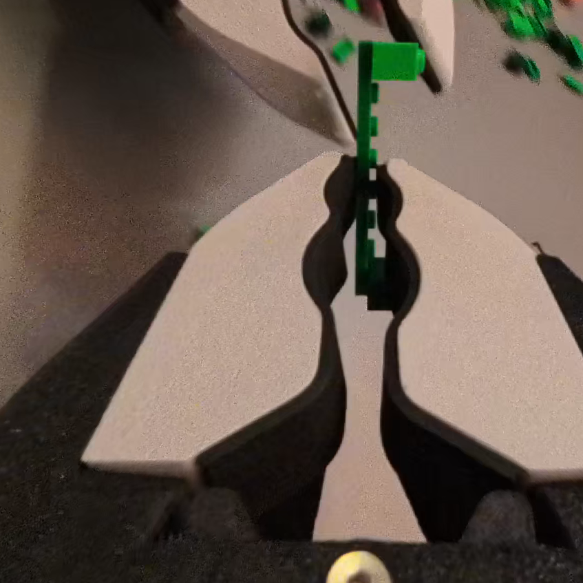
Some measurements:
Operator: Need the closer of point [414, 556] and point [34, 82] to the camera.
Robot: Point [414, 556].
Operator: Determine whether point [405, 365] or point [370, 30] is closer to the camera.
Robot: Point [405, 365].
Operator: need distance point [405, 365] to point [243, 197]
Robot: Approximately 14.7 centimeters.
